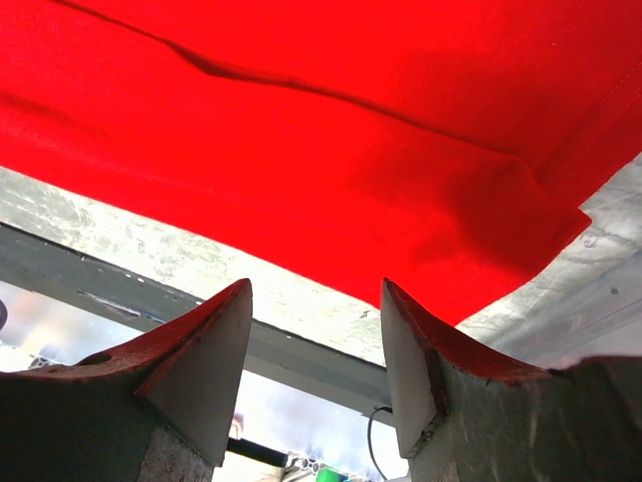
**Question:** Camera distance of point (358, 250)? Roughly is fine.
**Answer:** Approximately 21 cm.

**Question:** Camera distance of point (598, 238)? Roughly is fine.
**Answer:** Approximately 16 cm.

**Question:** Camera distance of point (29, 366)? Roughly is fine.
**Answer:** Approximately 77 cm.

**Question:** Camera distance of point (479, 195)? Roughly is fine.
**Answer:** Approximately 15 cm.

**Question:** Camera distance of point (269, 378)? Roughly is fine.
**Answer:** Approximately 41 cm.

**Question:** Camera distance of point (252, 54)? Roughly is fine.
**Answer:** Approximately 14 cm.

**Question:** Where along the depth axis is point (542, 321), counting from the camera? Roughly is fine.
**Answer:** Approximately 21 cm.

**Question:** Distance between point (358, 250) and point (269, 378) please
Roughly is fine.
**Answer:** Approximately 26 cm.

